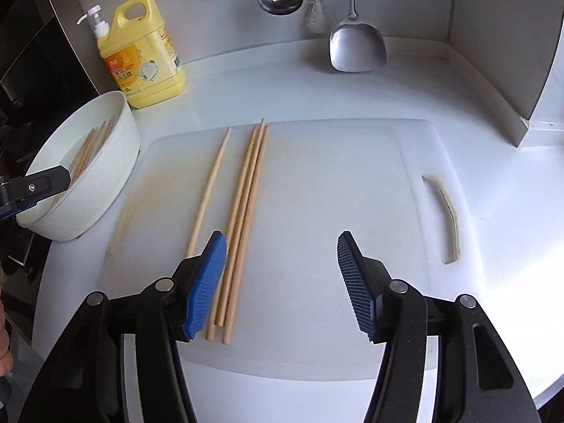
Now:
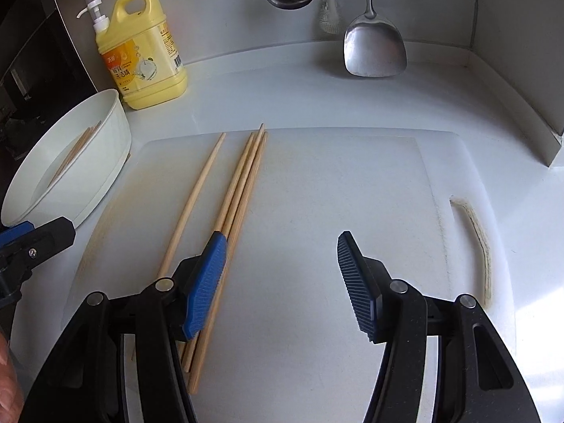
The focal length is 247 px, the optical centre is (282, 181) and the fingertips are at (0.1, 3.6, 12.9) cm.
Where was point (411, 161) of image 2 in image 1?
[391, 148]
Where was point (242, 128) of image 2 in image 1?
[244, 123]
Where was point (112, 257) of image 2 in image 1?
[136, 249]
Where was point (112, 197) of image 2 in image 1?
[130, 191]
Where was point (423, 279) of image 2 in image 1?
[402, 249]
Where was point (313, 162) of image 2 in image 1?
[308, 151]
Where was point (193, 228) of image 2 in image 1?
[212, 217]
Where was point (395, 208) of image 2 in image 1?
[377, 188]
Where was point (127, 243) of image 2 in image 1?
[151, 232]
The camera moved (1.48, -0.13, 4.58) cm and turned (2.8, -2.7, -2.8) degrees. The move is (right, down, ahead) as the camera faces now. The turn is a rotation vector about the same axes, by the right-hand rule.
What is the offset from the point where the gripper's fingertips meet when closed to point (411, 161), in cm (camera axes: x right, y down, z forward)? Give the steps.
Same point in image 1: (391, 148)
Lens distortion: too large to triangulate
Depth ≈ 20.2 cm
Right of the camera ≈ 11.7 cm
Down from the camera ≈ -1.7 cm
Offset = (right, down, depth) − fingertips = (11.7, -1.7, 20.2) − (0.1, 3.6, 12.9) = (11.6, -5.3, 7.3) cm
Between the fingers? no
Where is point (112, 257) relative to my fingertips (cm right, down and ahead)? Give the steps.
Same point in image 1: (136, 249)
Lens distortion: too large to triangulate
Depth ≈ 18.7 cm
Right of the camera ≈ -16.2 cm
Down from the camera ≈ 7.3 cm
Offset = (right, down, depth) − fingertips = (-16.2, 7.3, 18.7) − (0.1, 3.6, 12.9) = (-16.3, 3.7, 5.8) cm
Between the fingers? no
